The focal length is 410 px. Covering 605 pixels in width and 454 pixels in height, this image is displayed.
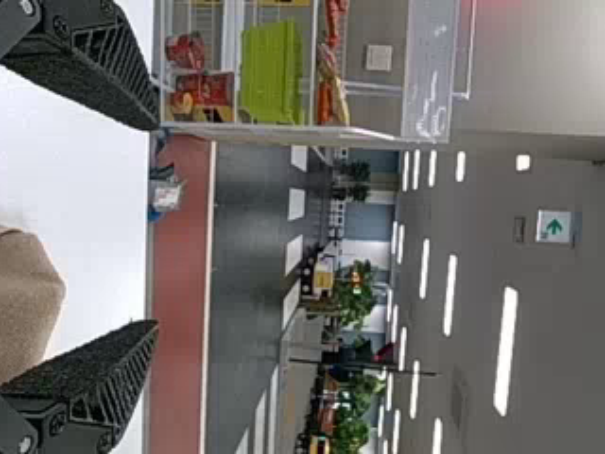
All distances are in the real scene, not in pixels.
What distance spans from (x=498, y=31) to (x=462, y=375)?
186.14 inches

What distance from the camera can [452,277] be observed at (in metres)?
6.283

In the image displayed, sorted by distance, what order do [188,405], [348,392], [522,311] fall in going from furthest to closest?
[348,392]
[522,311]
[188,405]

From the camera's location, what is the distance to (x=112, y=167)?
493 millimetres

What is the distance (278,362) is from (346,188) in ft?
19.925

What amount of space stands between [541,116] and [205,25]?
1756 millimetres

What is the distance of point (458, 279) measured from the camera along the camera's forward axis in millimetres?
5998

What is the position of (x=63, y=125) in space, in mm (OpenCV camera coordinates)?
(-234, -99, 408)

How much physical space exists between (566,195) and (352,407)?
26.604 feet

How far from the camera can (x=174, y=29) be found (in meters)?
2.148

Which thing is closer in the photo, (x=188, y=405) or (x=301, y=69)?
(x=301, y=69)

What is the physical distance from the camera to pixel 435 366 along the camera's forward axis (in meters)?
6.866

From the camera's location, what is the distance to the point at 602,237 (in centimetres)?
256.2

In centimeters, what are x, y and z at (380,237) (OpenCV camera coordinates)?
(210.5, 28.0, 1088.1)

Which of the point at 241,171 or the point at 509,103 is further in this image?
the point at 241,171

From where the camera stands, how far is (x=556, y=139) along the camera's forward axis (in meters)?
2.068

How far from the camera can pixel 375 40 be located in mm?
2063
